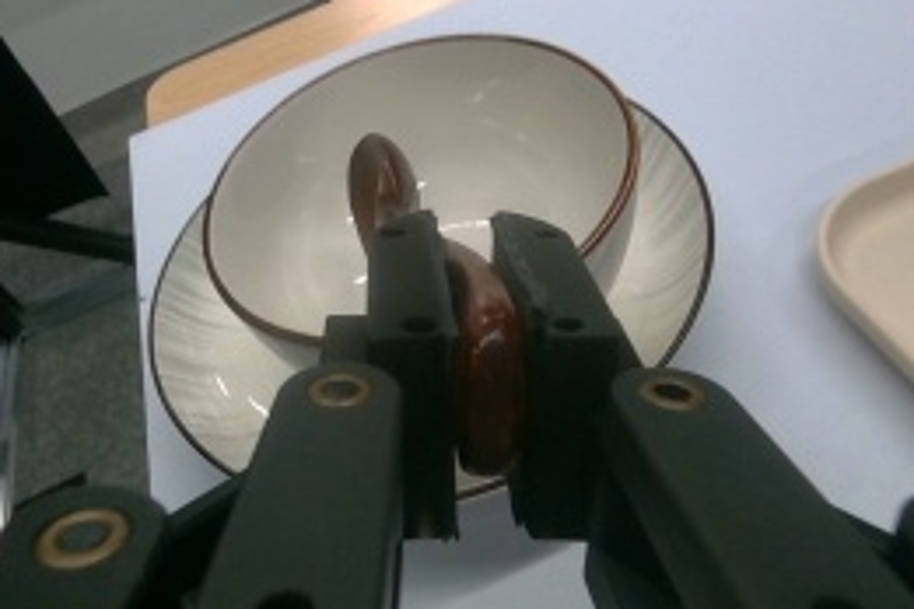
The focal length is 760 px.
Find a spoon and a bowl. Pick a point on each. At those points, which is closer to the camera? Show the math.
Spoon: pixel (481, 453), depth ≈ 9.4 cm
Bowl: pixel (502, 113), depth ≈ 22.9 cm
Compare the depths: 9.4 < 22.9
Closer to the camera: spoon
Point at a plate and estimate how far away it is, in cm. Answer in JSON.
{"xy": [225, 365], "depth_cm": 23.8}
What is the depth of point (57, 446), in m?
1.18
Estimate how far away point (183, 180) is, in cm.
35.5
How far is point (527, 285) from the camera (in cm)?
9.5
